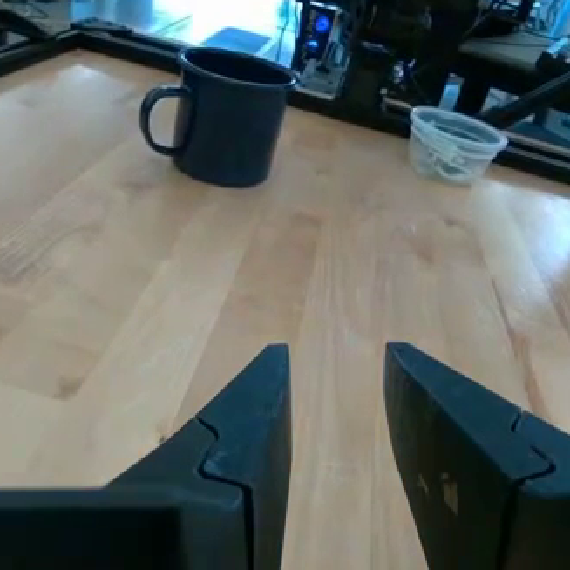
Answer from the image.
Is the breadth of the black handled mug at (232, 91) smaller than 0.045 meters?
No
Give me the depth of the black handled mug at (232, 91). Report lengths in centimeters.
Approximately 43.2 centimeters
